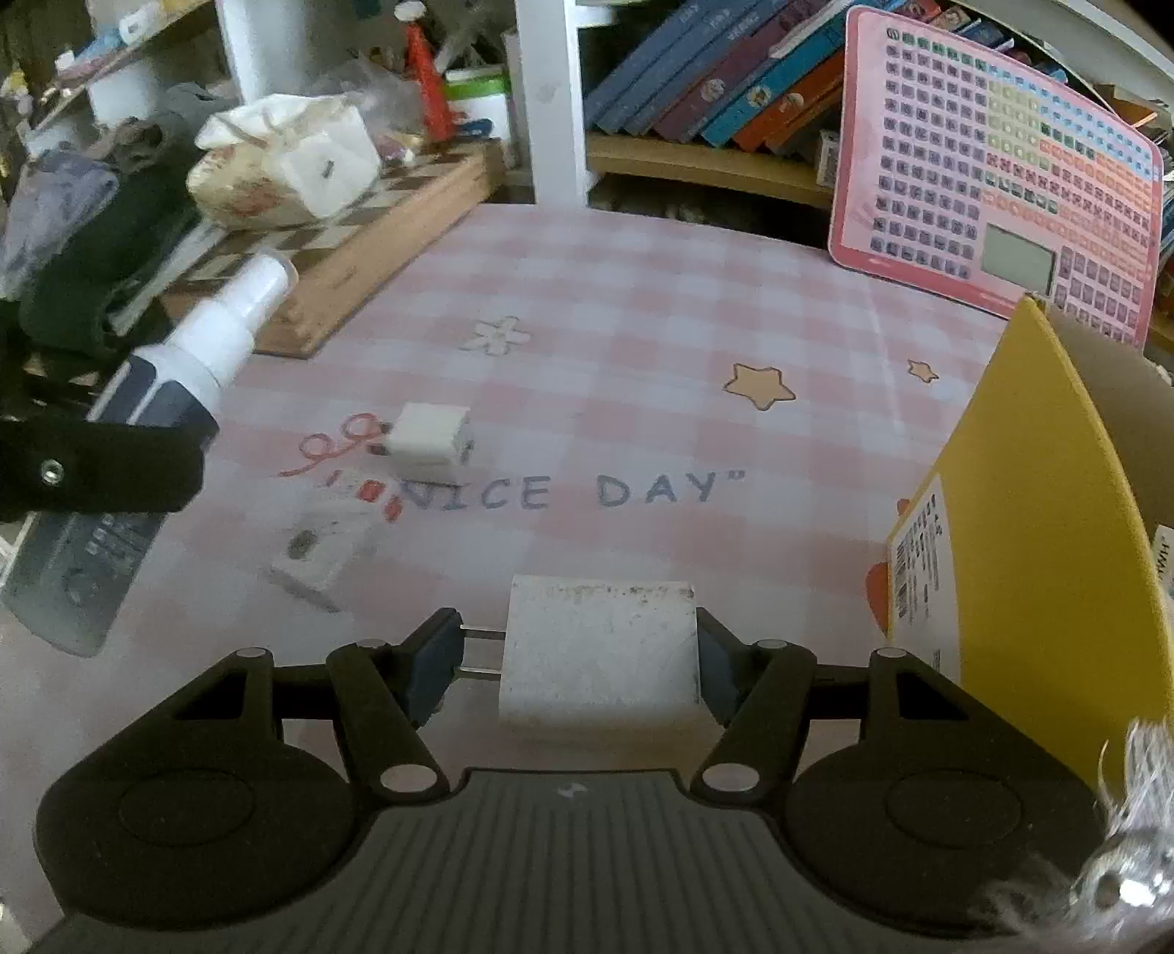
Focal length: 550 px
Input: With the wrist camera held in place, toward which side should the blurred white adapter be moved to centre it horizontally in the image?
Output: Right
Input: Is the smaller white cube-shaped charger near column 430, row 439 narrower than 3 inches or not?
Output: Yes
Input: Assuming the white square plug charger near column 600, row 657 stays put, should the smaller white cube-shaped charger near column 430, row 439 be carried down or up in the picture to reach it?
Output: Down
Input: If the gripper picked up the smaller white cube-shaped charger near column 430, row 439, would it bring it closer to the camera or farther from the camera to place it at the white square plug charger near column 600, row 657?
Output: Closer
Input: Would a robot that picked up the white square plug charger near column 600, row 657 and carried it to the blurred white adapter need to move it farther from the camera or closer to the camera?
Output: Farther
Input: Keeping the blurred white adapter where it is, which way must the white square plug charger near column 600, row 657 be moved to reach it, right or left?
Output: Left
